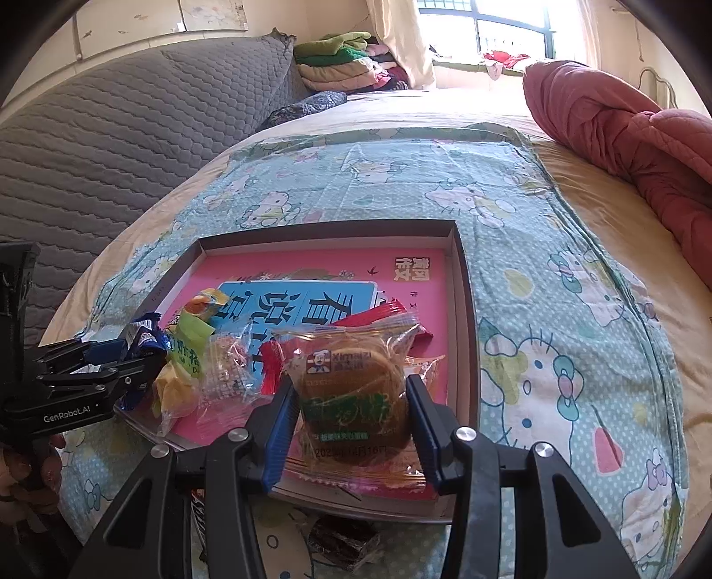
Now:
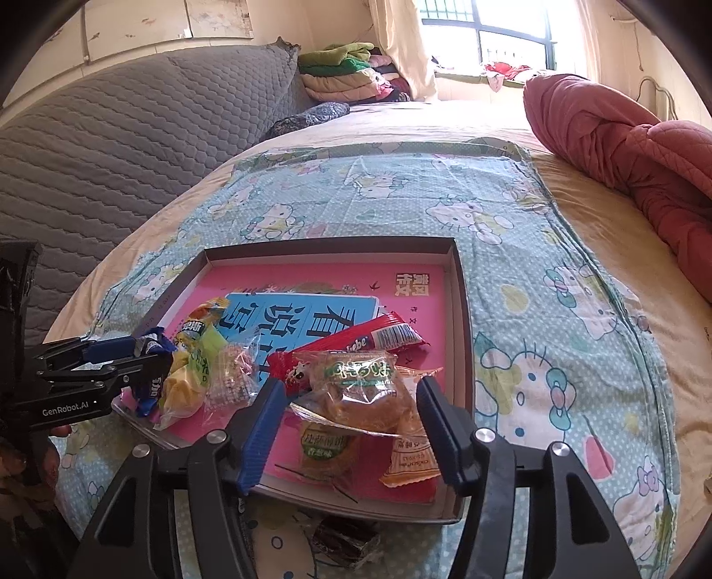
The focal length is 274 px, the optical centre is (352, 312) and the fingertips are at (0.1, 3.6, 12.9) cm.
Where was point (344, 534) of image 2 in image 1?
[341, 533]
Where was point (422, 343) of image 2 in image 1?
[423, 330]
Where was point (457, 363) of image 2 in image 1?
[460, 351]
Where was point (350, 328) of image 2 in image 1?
[348, 315]
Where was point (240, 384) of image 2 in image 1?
[234, 377]
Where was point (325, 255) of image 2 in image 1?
[322, 240]
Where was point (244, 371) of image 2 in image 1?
[239, 363]
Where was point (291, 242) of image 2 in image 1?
[287, 228]
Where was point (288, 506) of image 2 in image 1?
[287, 505]
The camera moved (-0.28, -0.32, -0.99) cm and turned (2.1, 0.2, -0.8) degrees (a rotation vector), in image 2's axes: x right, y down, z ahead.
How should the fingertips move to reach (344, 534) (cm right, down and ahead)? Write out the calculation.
In image 1: (341, 533)
Lens distortion: too large to triangulate
Depth ≈ 10.3 cm
Right of the camera ≈ -0.4 cm
Down from the camera ≈ 11.0 cm
From the fingertips = (right, down, depth) − fingertips = (-0.4, 11.0, 10.3) − (0.1, 3.6, 12.9) = (-0.5, 7.4, -2.6) cm
Is that point where the fingertips would close? no
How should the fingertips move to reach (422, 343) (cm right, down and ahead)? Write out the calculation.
In image 1: (423, 330)
Lens distortion: small
Corrected for the turn = (423, 330) rotated by (-2.1, -0.2, 0.8) degrees = (422, 341)
Disparity in y = 341 − 343 = -2 px, too small to triangulate
Depth ≈ 18.5 cm
Right of the camera = (x − centre x) × depth / focal length = (422 − 352) × 18.5 / 274 = 4.7 cm
Down from the camera = (y − centre y) × depth / focal length = (343 − 312) × 18.5 / 274 = 2.1 cm
From the fingertips = (right, down, depth) − fingertips = (4.7, 2.1, 18.5) − (0.1, 3.6, 12.9) = (4.6, -1.5, 5.6) cm
Is that point where the fingertips would close? no
